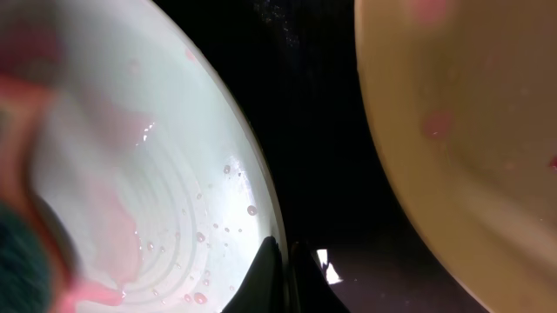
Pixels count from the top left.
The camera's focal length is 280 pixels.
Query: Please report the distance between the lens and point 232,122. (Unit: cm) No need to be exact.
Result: I'd say 9 centimeters.
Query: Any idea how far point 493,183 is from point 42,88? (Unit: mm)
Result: My estimate is 162 millimeters.
